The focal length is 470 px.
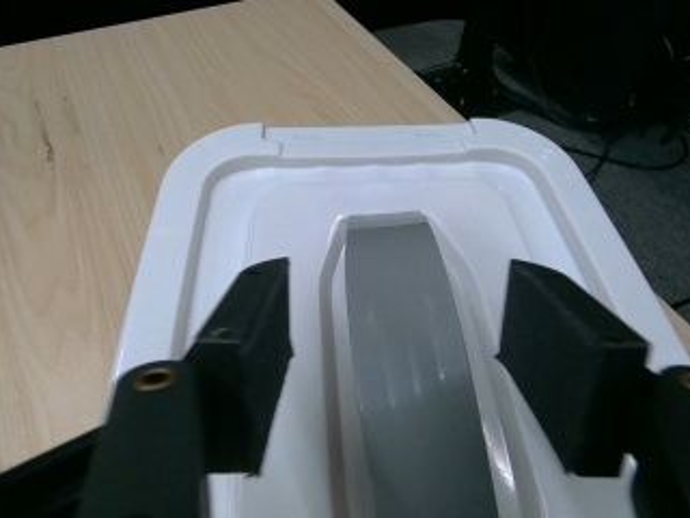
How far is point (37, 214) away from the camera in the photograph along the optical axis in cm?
34.3

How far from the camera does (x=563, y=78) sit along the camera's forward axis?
1.466 meters

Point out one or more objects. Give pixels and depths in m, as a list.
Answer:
- glossy white plastic lid (218,206): 0.180 m

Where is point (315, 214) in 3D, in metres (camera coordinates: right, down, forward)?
(-0.011, -0.017, 0.181)

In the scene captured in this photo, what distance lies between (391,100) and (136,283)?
1.152 ft

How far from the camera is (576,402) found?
0.074m

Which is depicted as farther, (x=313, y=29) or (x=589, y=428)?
(x=313, y=29)

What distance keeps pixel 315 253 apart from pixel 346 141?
0.057 meters

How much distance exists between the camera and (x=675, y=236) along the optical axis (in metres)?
1.279

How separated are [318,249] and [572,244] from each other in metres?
0.095

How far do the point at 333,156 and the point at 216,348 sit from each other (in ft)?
0.450

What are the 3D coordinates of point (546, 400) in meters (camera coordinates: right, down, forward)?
(0.036, 0.026, 0.084)

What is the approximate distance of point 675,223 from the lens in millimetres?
1309

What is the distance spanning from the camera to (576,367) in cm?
7.4

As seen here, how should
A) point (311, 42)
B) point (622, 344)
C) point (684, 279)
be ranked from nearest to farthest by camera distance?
point (622, 344) → point (311, 42) → point (684, 279)

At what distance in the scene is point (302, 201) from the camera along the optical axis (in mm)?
184

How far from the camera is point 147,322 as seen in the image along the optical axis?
0.450ft

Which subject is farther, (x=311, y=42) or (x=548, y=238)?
(x=311, y=42)
